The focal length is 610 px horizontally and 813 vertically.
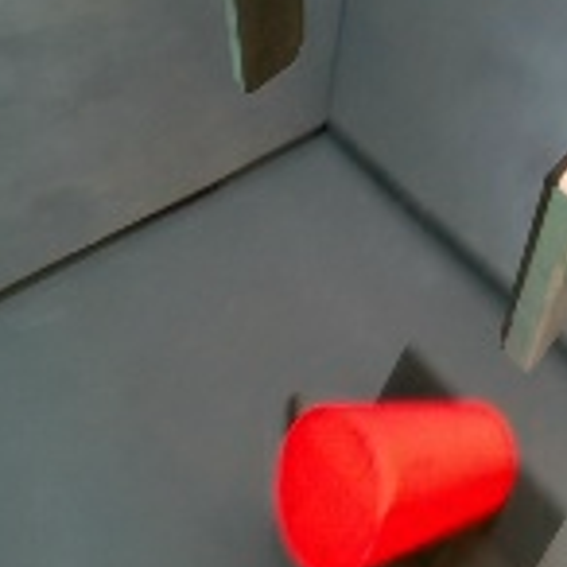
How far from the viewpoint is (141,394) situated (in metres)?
0.395

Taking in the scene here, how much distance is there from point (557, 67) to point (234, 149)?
26.6 centimetres

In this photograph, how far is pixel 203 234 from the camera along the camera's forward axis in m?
0.483

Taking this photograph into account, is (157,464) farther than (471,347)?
No

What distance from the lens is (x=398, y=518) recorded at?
0.223m

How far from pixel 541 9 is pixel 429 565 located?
0.350 meters

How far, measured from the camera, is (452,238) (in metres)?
0.489

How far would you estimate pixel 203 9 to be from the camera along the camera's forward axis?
507mm

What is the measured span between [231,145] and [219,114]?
0.82 inches

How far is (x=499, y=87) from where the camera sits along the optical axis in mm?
488

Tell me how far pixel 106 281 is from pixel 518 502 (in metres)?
0.298

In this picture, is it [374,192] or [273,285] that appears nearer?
[273,285]

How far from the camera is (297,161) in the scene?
0.546 metres

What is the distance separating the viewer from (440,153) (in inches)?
19.83

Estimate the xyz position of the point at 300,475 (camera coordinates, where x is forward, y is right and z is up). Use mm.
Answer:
(238, 7, -56)

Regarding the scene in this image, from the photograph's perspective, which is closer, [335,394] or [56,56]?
[335,394]

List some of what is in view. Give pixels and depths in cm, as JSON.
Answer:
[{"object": "smooth bright red cylinder peg", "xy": [390, 487], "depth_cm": 21.9}]

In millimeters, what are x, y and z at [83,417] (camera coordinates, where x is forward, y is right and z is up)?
(382, -121, -61)
